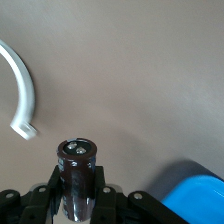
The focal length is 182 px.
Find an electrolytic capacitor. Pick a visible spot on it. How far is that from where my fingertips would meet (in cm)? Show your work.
Where the fingertips would meet: pixel (78, 182), depth ≈ 16.4 cm
Electrolytic capacitor: pixel (76, 180), depth ≈ 13.1 cm
Forward = object depth − fingertip depth = 13.1 − 16.4 = -3.3 cm
Right of the fingertips ≈ 0.0 cm
Down from the fingertips ≈ -1.4 cm
Total distance = √(forward² + right² + down²) = √((-3.3)² + 0.0² + (-1.4)²) = 3.6 cm
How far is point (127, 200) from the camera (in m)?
0.113
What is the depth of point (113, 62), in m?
0.236
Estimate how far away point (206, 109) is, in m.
0.240
